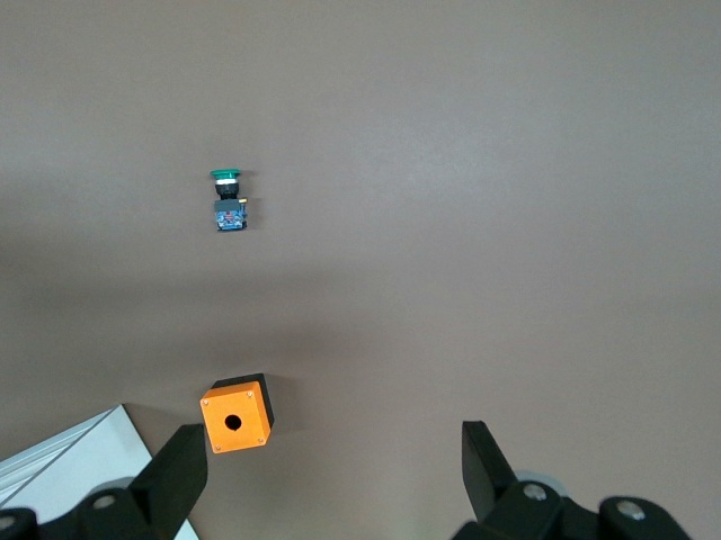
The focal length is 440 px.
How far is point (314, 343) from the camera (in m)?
0.620
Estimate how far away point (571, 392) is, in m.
0.633
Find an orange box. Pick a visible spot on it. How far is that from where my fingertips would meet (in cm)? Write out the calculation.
Where the fingertips would meet: pixel (334, 430), depth ≈ 16.4 cm
Orange box: pixel (237, 410), depth ≈ 56.8 cm
Forward = object depth - fingertip depth = 56.8 - 16.4 = 40.4 cm
Right of the fingertips ≈ -15.4 cm
Down from the fingertips ≈ 12.1 cm
Distance = √(forward² + right² + down²) = √(40.4² + (-15.4)² + 12.1²) = 44.9 cm
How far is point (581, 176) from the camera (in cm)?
58.7
